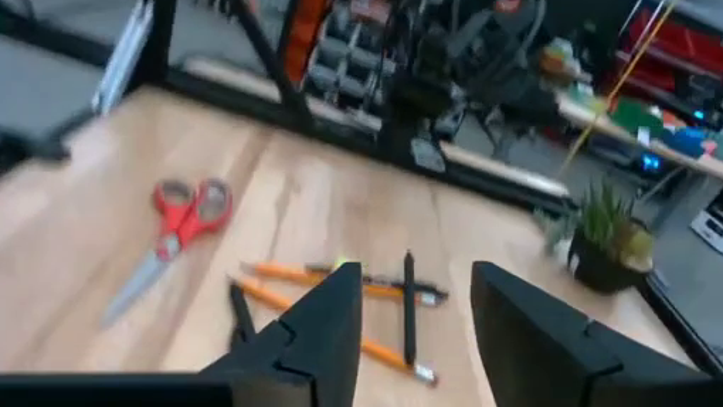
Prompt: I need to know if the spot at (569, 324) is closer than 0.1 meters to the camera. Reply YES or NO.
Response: YES

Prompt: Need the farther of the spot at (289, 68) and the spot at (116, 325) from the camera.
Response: The spot at (289, 68) sits farther back.

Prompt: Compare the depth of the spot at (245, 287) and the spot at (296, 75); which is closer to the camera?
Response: Closer: the spot at (245, 287)

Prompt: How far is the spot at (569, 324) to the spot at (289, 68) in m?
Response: Close to 2.611 meters.

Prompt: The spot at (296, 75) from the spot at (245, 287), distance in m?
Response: Approximately 2.297 meters.

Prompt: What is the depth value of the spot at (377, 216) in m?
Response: Somewhere near 0.548 meters.

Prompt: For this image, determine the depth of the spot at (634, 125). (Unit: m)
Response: It's about 2.357 meters away.

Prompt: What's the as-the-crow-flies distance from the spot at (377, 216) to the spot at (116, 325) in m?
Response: That's roughly 0.310 meters.

